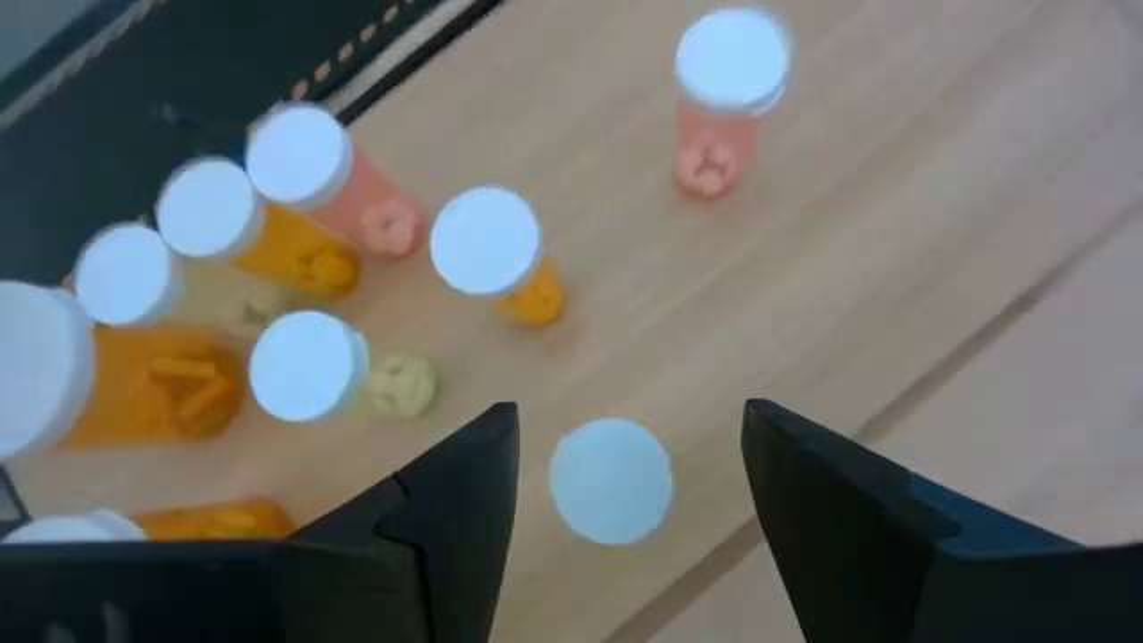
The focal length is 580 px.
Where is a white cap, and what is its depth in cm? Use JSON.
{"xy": [486, 242], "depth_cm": 13.7}
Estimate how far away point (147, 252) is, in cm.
14.7
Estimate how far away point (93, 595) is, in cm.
3.7
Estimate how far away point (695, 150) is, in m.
0.187
